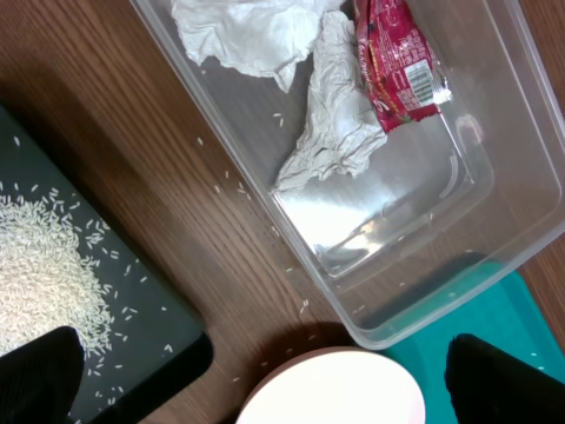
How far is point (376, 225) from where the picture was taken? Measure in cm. 34.8 cm
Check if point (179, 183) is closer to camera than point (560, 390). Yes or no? No
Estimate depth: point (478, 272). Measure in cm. 27.1 cm
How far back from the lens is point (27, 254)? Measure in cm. 29.6 cm
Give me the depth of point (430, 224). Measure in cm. 35.7 cm
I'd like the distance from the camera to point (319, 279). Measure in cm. 33.5 cm
